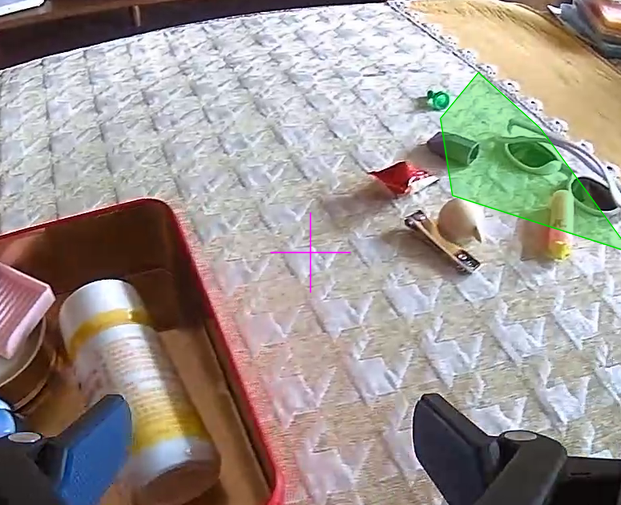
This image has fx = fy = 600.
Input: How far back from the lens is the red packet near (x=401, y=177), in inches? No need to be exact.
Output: 15 in.
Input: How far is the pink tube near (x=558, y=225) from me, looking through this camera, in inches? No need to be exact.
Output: 15 in.
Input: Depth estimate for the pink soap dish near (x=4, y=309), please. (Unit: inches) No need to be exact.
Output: 11 in.
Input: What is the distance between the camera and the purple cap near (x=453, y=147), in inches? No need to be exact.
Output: 17 in.
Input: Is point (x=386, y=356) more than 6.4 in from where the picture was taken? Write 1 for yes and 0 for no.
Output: 1
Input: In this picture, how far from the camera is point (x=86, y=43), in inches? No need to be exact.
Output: 64 in.
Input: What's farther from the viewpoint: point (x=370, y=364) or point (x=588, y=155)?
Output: Point (x=588, y=155).
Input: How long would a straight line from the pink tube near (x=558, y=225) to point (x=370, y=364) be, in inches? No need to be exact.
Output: 7 in.
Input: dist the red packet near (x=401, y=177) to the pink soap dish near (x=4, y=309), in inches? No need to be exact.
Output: 10 in.
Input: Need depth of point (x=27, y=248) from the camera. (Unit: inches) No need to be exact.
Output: 12 in.
